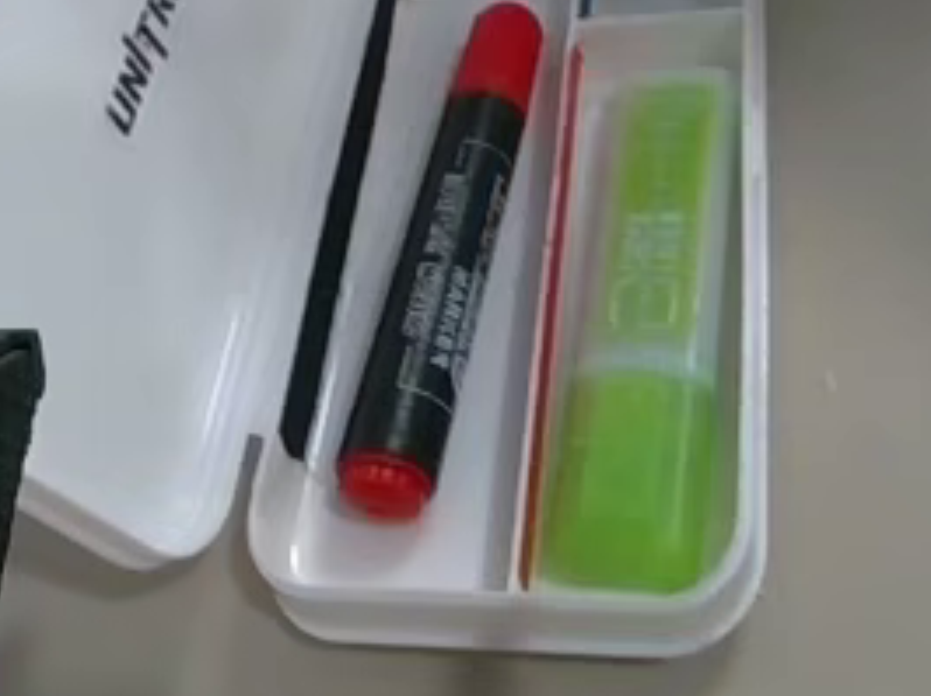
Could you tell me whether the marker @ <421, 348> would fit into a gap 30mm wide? yes
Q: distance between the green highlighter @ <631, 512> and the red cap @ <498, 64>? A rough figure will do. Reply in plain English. Best guess: 102mm.
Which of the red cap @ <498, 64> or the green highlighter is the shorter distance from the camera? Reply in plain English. I'd say the green highlighter.
